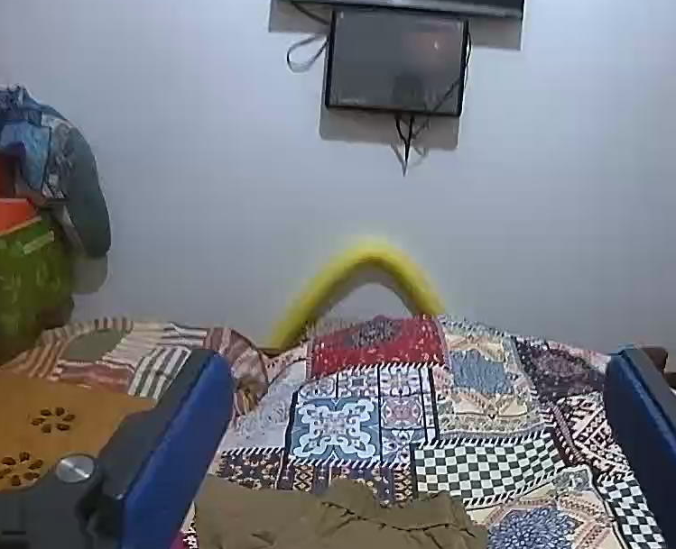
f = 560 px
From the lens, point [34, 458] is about 72 centimeters away.
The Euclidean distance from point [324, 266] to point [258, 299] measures 25 centimeters.
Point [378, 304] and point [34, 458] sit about 125 centimeters from each other.
